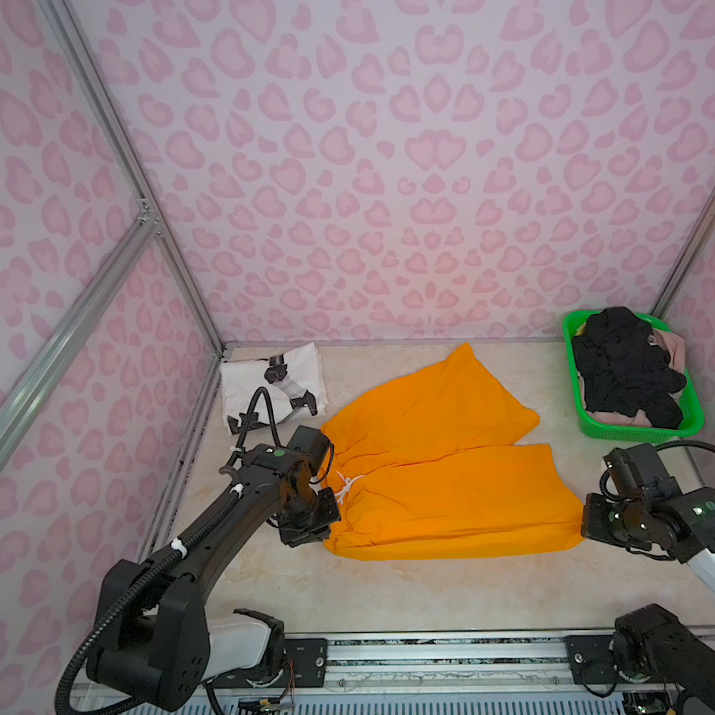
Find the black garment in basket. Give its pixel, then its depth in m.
(624, 373), 1.020 m
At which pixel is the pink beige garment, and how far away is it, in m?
(675, 345), 1.055 m
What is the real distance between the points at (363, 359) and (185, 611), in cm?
84.2
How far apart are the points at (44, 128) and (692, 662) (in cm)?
120.7
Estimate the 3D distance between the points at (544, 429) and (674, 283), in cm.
48.1
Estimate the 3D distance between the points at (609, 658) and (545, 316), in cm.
79.1
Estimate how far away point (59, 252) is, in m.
0.729
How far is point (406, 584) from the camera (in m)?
0.837
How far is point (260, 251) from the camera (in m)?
1.051
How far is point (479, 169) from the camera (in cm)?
92.0
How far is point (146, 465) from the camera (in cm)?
95.7
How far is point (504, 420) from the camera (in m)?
1.052
